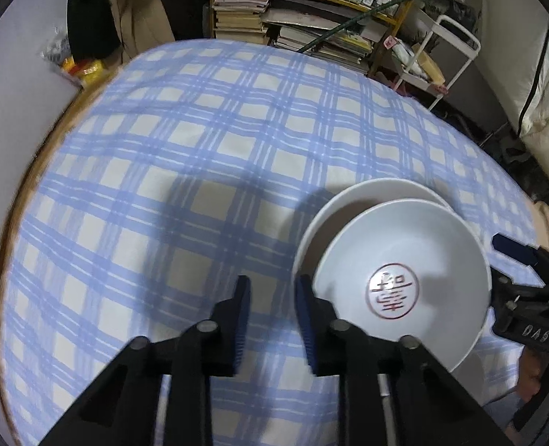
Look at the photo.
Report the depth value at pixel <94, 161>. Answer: The camera is 17.4 centimetres from pixel <94, 161>.
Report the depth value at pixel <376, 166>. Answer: The camera is 21.1 centimetres from pixel <376, 166>.
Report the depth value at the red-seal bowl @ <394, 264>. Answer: The camera is 15.1 centimetres from the red-seal bowl @ <394, 264>.
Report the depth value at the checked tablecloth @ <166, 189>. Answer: The camera is 16.9 centimetres from the checked tablecloth @ <166, 189>.
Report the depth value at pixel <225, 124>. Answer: The camera is 20.4 centimetres from pixel <225, 124>.
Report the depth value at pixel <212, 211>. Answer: The camera is 17.0 centimetres from pixel <212, 211>.
